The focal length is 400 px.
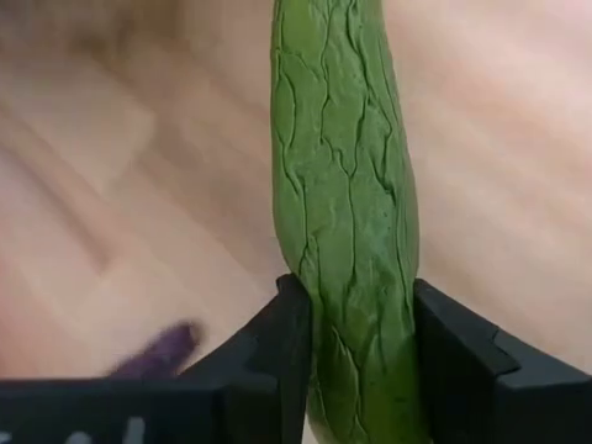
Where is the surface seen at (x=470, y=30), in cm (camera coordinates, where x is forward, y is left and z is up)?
(16.6, -7.5, 8.3)

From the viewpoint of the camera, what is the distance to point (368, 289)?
9.2cm

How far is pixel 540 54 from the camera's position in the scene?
0.516 feet

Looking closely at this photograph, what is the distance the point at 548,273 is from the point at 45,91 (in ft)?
0.814

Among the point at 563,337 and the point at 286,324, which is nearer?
the point at 286,324

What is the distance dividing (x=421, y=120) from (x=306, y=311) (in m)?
0.112

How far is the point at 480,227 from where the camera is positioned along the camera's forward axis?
15.0cm

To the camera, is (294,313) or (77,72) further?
(77,72)

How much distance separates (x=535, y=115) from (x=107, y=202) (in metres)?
0.190

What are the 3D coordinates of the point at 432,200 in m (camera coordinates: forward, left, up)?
(0.157, -0.055, 0.009)

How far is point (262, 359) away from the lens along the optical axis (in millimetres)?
63

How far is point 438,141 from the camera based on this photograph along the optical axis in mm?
160

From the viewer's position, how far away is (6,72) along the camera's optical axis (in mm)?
222

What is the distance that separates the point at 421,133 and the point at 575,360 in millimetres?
103

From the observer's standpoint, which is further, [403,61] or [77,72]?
[77,72]

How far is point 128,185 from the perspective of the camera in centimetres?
19.0

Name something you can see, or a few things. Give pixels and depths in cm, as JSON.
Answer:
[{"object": "green cucumber", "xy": [347, 211], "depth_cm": 9.5}]

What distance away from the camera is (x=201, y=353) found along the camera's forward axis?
166 mm
